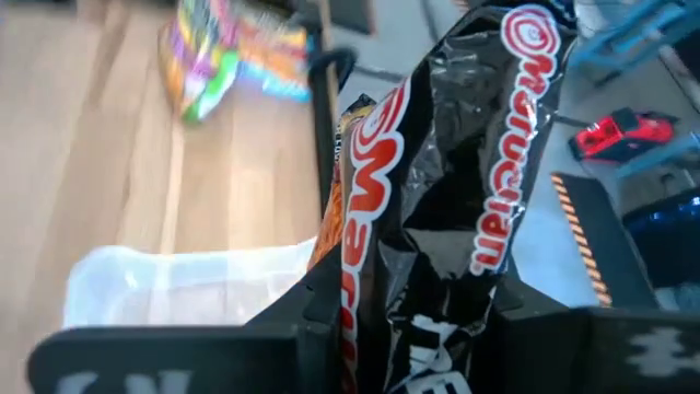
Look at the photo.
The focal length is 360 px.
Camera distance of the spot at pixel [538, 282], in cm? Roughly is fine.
162

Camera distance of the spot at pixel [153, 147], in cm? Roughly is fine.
35

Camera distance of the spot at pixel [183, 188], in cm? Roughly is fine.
34

